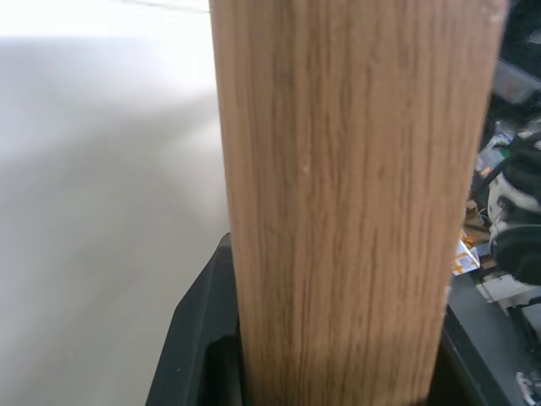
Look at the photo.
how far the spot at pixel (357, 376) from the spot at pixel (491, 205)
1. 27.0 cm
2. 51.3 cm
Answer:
1
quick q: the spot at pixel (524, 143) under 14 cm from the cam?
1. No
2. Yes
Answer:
1
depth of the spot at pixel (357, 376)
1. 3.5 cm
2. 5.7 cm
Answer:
2
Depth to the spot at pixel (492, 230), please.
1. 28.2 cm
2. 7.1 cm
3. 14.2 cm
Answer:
1
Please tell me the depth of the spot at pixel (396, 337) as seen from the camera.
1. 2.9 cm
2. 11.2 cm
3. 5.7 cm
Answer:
3
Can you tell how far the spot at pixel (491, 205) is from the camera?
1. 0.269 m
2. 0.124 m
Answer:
1
